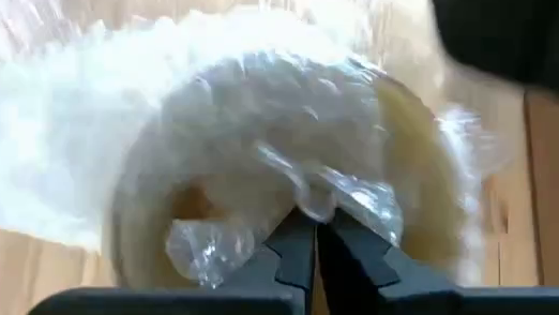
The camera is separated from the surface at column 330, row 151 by 10.3 cm.
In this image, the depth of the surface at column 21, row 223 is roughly 15.2 cm.
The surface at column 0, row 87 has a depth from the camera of 15.6 cm.
